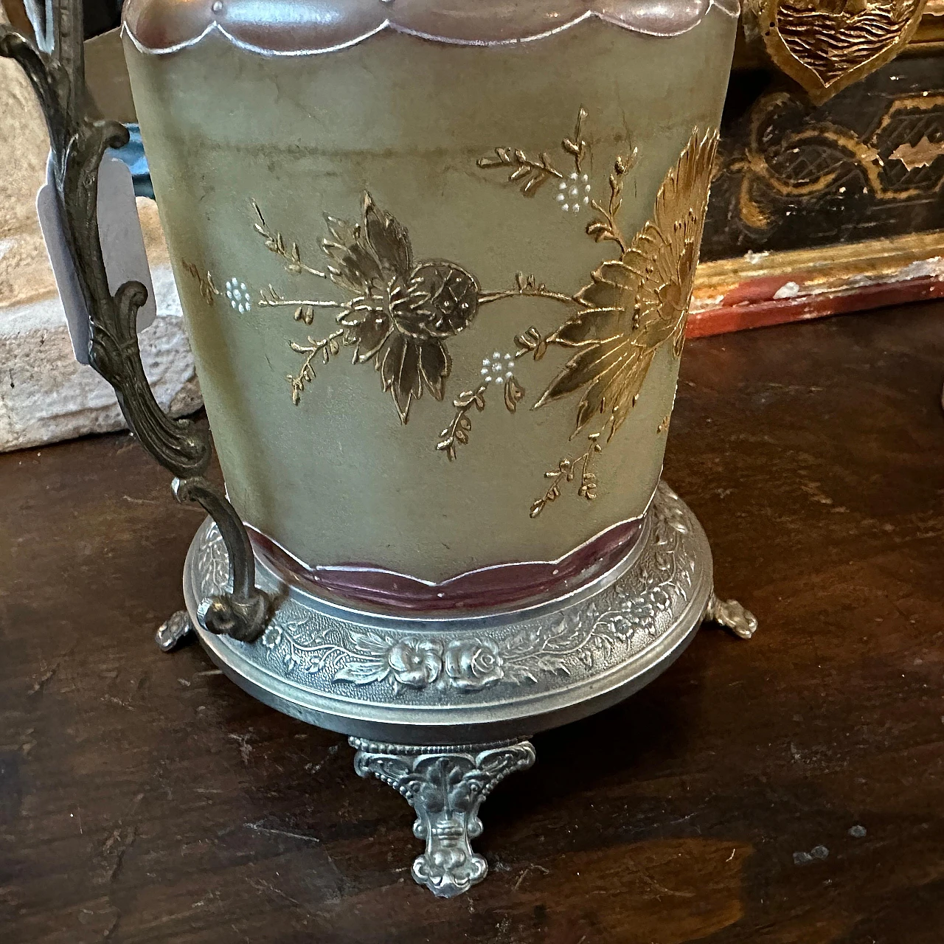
Query: Not the length, the width: how wide is the metal scroll bracket foot at (445, 799), in cm?
Result: 3.3
Query: What is the longest dimension of the silver plated base at (464, 672), in cm?
Result: 13.5
Query: The metal scroll bracket foot at (445, 799) from the silver plated base at (464, 672), distance, in cm?
Result: 3.0
